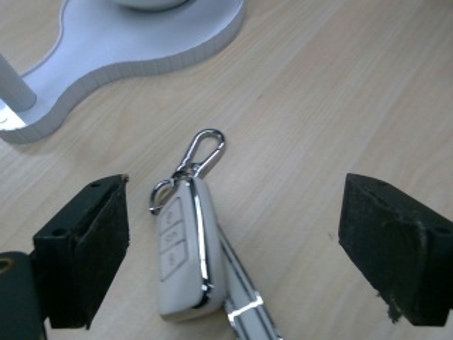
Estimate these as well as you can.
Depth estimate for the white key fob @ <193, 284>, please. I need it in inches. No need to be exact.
5 in

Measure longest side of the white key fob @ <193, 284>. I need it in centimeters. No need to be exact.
7 cm

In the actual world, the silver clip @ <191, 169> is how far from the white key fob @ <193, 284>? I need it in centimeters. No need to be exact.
8 cm

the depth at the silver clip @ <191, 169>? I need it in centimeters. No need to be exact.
20 cm

